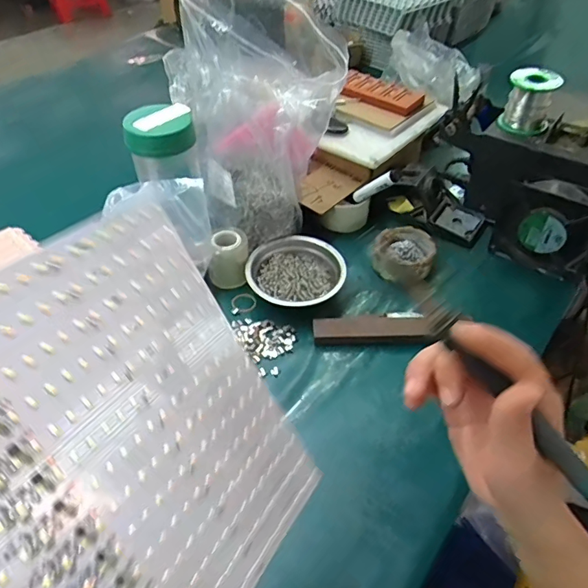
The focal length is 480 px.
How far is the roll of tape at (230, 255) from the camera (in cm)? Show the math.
Edge pixels: (232, 228), (226, 289)
Physical span: about 8.5 cm
Span in the image = sqrt((232 - 226)^2 + (289 - 228)^2) = 61 px
Depth = focal length * physical span / span in the image = 480 * 8.5 / 61 = 66.9 cm
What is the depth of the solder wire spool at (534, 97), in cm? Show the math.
Edge pixels: (540, 67), (520, 136)
Physical span: about 9.5 cm
Span in the image = sqrt((540 - 520)^2 + (136 - 67)^2) = 72 px
Depth = focal length * physical span / span in the image = 480 * 9.5 / 72 = 63.3 cm
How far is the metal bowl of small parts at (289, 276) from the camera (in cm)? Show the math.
Edge pixels: (244, 271), (347, 271)
Physical span: about 13.8 cm
Span in the image = 347 - 244 = 103 px
Depth = focal length * physical span / span in the image = 480 * 13.8 / 103 = 64.3 cm
